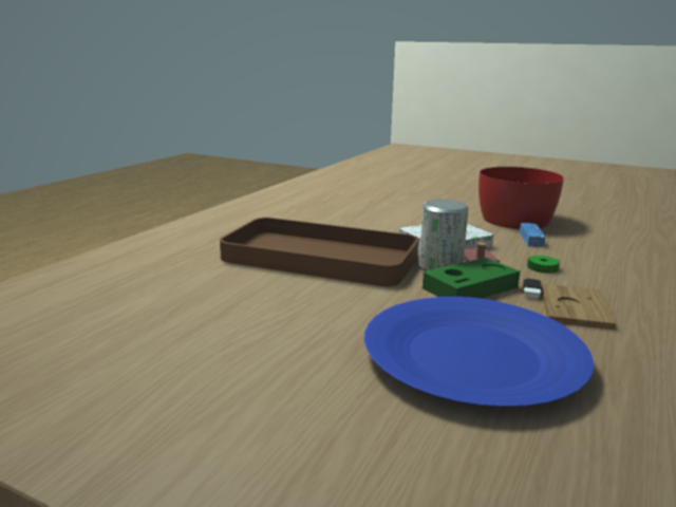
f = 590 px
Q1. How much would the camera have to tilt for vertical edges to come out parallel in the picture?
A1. 20 deg.

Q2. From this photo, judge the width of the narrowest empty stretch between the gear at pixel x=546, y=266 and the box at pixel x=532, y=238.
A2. 3 inches.

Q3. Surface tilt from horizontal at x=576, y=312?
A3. 0 deg.

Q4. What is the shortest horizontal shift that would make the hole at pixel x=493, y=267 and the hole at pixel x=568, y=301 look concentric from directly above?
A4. 5 inches.

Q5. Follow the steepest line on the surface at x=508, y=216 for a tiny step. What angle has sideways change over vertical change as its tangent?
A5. 15 deg.

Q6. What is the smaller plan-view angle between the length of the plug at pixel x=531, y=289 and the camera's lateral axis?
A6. 72 deg.

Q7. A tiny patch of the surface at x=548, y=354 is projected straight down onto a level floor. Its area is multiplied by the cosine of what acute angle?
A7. 17 deg.

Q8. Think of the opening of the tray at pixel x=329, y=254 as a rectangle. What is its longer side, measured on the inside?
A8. 12 inches.

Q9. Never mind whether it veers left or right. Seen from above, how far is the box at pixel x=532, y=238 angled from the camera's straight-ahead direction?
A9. 6 deg.

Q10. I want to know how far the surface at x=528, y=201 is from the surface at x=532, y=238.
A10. 4 inches.

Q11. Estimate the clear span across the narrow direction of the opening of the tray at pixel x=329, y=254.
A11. 6 inches.

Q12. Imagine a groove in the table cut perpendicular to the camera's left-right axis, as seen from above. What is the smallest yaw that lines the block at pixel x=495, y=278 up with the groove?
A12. 57 deg.

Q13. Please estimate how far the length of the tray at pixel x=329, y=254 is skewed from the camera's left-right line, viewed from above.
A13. 20 deg.

